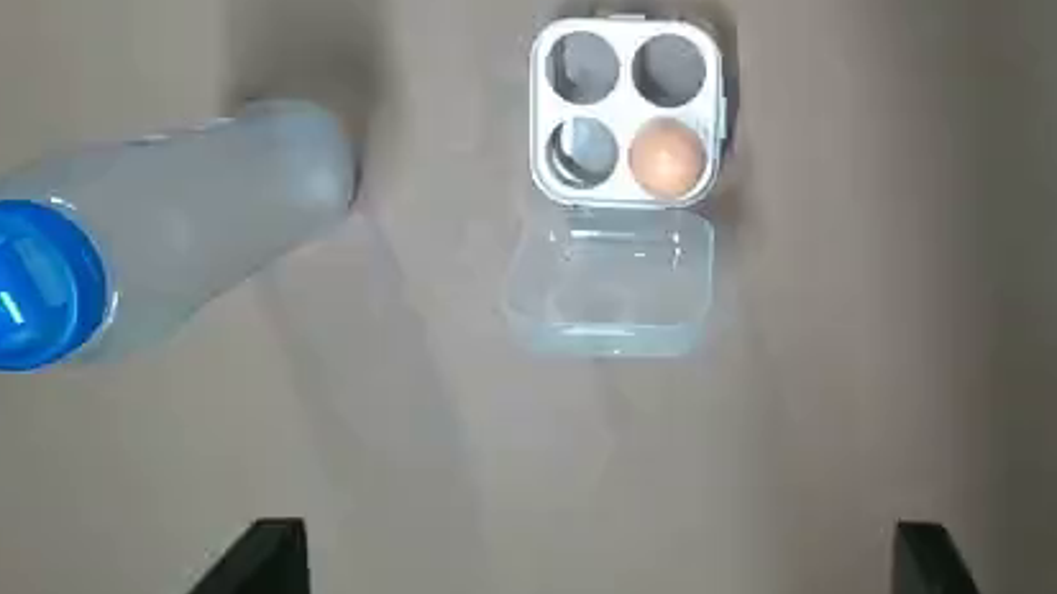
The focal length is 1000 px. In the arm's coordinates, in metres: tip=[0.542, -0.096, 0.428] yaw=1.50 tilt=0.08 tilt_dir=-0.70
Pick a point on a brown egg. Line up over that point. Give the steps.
Brown egg: pixel (669, 154)
Going straight down, the gripper lands at: (690, 171)
Offset right in the image ≈ -0.012 m
Offset up in the image ≈ 0.009 m
Image right, in the arm's axes = (cos(yaw), sin(yaw)) = (cos(1.50), sin(1.50)) = (0.071, 0.997)
Image up, in the arm's axes = (-sin(yaw), cos(yaw)) = (-0.997, 0.071)
Move = offset right × image right + offset up × image up = -0.012 × (0.071, 0.997) + 0.009 × (-0.997, 0.071) = (-0.010, -0.011) m
New position = tip + move = (0.542, -0.096) + (-0.010, -0.011) = (0.532, -0.107) m
Length of the move = √((-0.010)² + (-0.011)²) = 0.015 m
Lined up before the move (within 0.02 m)? 0.015 < 0.02, so yes
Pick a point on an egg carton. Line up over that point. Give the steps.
Egg carton: pixel (607, 72)
Going straight down, the gripper lands at: (690, 171)
Offset right in the image ≈ -0.047 m
Offset up in the image ≈ 0.052 m
Image right, in the arm's axes = (cos(yaw), sin(yaw)) = (cos(1.50), sin(1.50)) = (0.071, 0.997)
Image up, in the arm's axes = (-sin(yaw), cos(yaw)) = (-0.997, 0.071)
Move = offset right × image right + offset up × image up = -0.047 × (0.071, 0.997) + 0.052 × (-0.997, 0.071) = (-0.055, -0.043) m
New position = tip + move = (0.542, -0.096) + (-0.055, -0.043) = (0.487, -0.139) m
Length of the move = √((-0.055)² + (-0.043)²) = 0.070 m
Lined up before the move (within 0.02 m)? 0.070 ≥ 0.02, so no
